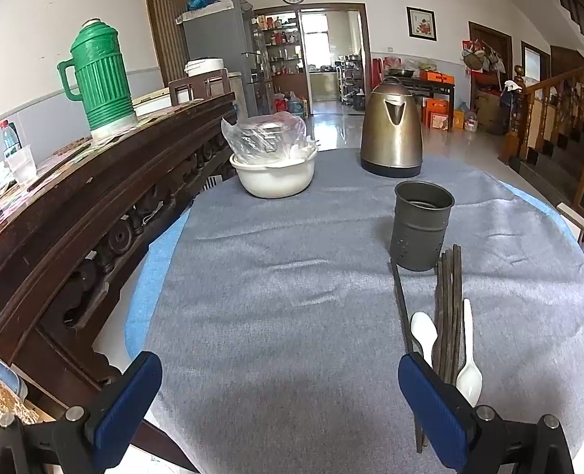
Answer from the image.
The distance from the camera to point (437, 302) is 30.8 centimeters.
Of point (430, 243) and point (123, 444), the more remote from the camera is point (430, 243).
Taking depth into account, point (372, 241) and point (437, 302) are 14.5 centimeters apart.
Point (339, 176) appears at a camera distance of 64.0 centimeters.
The distance from point (284, 390) to point (326, 107) is 491.8 centimeters.
